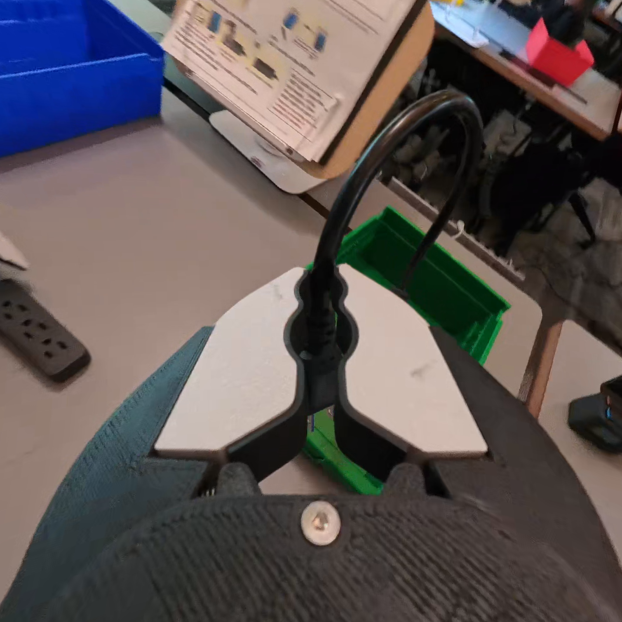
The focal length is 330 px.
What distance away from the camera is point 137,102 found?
1.659ft

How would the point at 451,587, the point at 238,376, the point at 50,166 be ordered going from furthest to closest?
1. the point at 50,166
2. the point at 238,376
3. the point at 451,587

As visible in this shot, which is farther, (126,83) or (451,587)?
(126,83)

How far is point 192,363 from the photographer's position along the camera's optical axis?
0.085m

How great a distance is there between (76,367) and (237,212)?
29.1 cm

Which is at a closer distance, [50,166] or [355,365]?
[355,365]

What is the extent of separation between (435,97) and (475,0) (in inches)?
88.59

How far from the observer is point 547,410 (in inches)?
18.54

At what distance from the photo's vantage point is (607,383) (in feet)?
1.472

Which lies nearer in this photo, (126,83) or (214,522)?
(214,522)

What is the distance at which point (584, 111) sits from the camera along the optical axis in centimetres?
119.5

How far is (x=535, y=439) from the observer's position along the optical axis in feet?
0.218

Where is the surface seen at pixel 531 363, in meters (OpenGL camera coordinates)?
(0.384, -0.088, -0.572)

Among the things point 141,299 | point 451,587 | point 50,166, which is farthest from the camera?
point 50,166

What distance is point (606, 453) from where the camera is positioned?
18.34 inches

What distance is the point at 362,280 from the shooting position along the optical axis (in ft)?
0.378

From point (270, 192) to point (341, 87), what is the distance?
193mm

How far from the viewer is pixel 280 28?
0.411 metres

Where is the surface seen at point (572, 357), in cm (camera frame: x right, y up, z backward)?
(42.7, -7.3, -53.6)

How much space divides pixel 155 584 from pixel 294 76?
0.516 m

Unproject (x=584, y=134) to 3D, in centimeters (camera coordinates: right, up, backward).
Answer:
(123.1, 80.1, -141.0)

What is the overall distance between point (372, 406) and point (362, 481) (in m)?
0.289

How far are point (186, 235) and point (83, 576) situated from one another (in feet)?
1.501
